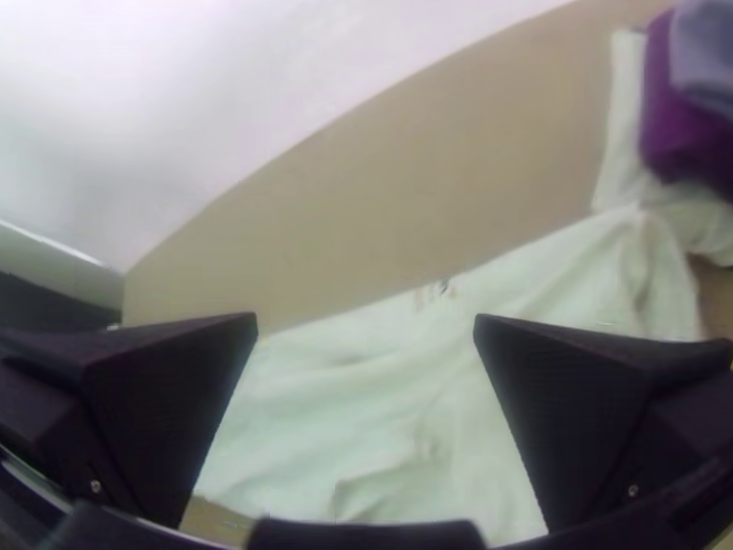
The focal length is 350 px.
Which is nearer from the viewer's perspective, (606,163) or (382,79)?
(606,163)

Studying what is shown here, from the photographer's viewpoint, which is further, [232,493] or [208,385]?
[232,493]

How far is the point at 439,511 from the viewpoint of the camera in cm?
20.9

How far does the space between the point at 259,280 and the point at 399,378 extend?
22.8cm

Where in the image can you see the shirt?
(368, 407)

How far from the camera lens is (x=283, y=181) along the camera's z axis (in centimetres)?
41.8

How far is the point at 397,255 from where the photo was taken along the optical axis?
0.302m

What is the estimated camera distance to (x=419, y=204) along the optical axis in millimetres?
301

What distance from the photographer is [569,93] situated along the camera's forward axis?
0.236m

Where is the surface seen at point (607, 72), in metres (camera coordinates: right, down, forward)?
(0.216, -0.171, 0.216)

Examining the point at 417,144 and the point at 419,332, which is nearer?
the point at 419,332

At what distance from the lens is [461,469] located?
213 mm

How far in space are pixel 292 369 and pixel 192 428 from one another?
0.240 m

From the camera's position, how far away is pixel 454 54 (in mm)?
316

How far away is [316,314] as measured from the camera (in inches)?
13.23

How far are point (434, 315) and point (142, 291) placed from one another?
627 millimetres

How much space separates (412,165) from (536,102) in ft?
0.431

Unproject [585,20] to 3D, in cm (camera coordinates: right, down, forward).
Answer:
(22.6, -24.9, 23.0)
